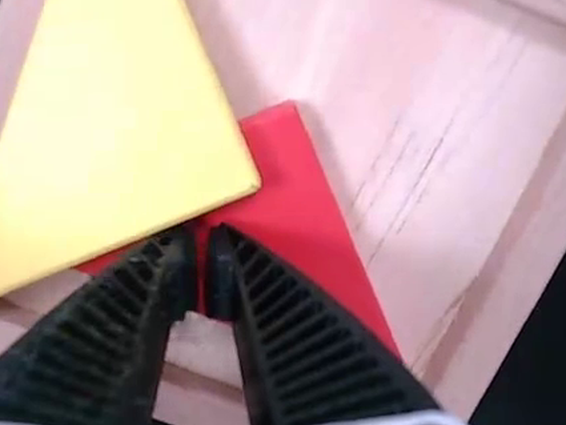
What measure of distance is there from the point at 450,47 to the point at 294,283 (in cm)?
5.7

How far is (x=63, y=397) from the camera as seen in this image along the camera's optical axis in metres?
0.086

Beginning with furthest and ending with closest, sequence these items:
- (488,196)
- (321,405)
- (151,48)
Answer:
(488,196) → (151,48) → (321,405)

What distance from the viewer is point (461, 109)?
129 mm

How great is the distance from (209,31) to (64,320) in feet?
0.204

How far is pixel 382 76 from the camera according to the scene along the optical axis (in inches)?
4.93

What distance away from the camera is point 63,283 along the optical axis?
13.6 cm

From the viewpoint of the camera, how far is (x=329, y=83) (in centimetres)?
12.5

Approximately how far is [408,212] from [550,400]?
0.060m

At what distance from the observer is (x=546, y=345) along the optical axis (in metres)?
0.149

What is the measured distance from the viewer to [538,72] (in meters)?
0.127

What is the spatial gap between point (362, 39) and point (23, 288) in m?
0.094

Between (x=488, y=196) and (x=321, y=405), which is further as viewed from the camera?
(x=488, y=196)

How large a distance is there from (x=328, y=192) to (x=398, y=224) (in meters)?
0.019

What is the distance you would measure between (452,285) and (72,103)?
0.092 m

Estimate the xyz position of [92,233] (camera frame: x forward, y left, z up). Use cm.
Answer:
(12.7, 4.1, -0.5)

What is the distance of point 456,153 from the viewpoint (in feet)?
0.432

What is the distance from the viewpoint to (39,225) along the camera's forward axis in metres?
0.126

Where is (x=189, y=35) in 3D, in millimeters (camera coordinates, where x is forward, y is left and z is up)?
(114, 18, 34)

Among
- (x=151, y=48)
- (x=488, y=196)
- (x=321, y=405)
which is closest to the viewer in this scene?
(x=321, y=405)

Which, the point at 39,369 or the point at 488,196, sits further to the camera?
the point at 488,196

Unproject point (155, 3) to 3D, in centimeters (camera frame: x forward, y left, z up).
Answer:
(11.2, 2.5, 4.0)

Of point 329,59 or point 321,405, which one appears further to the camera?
point 329,59
